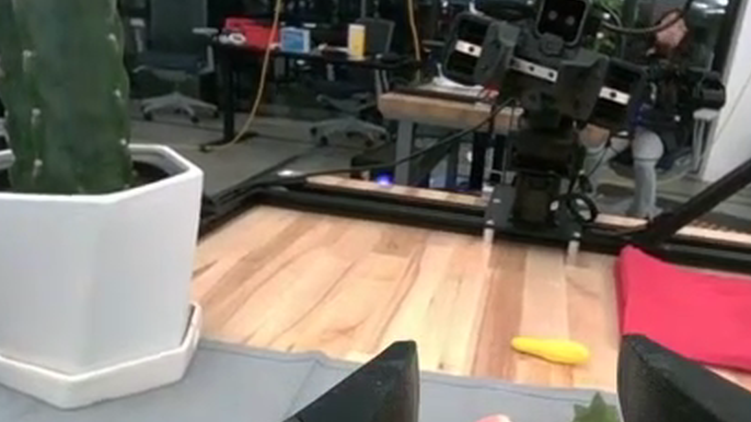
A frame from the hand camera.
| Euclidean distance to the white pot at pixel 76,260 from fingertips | 12.5in |
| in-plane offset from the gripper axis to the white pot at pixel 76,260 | 8.9in to the left, 2.3in down |
